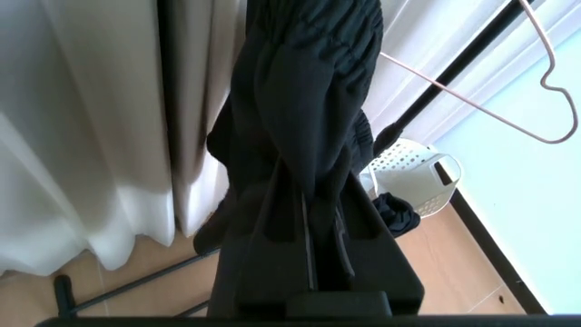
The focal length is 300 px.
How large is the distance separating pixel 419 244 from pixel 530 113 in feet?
2.46

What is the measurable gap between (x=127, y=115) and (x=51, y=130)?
110 millimetres

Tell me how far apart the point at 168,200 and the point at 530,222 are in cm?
152.1

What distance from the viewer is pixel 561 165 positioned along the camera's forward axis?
1.17m

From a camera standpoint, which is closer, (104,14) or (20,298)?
(104,14)

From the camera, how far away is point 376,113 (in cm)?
91.4

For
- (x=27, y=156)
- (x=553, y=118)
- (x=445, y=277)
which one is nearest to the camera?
(x=27, y=156)

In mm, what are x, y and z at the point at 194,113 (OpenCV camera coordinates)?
(-173, -95, 551)

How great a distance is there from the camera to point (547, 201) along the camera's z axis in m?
1.24

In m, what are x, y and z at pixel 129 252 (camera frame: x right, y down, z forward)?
(-0.558, 0.314, 1.036)

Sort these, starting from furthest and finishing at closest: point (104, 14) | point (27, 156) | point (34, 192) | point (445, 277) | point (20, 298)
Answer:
point (445, 277) > point (20, 298) > point (34, 192) > point (27, 156) > point (104, 14)

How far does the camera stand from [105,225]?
0.78 m

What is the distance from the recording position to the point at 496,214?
144.7cm

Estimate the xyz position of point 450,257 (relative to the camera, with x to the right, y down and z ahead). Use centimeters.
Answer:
(81.2, 46.6, 146.0)

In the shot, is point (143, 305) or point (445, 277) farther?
point (445, 277)

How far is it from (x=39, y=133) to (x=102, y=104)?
0.10m

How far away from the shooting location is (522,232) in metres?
1.35

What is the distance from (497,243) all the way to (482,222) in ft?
0.38

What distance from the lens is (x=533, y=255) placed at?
52.65 inches

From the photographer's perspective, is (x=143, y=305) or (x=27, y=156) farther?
(x=143, y=305)

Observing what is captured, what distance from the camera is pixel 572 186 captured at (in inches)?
45.56

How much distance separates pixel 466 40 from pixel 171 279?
1193mm

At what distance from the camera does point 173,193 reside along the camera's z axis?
0.81m
